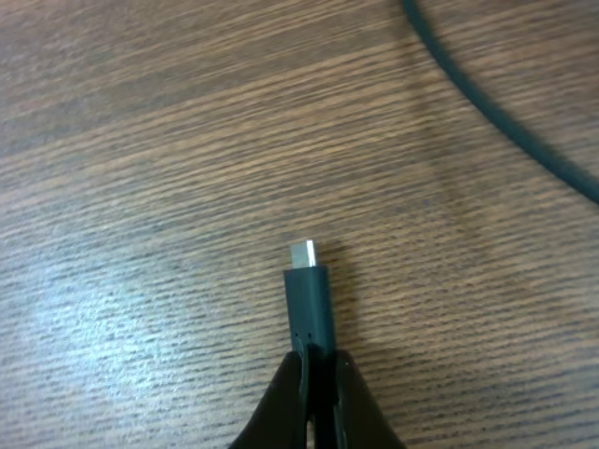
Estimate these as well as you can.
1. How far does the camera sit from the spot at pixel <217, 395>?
Estimated at 0.105m.
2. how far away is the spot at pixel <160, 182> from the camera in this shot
0.123m, roughly.
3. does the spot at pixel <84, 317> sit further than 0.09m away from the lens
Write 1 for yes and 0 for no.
1
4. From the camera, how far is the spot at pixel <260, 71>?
It's 0.125m away.
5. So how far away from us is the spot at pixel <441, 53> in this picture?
Roughly 0.114m from the viewpoint.
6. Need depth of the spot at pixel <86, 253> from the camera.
About 0.123m.
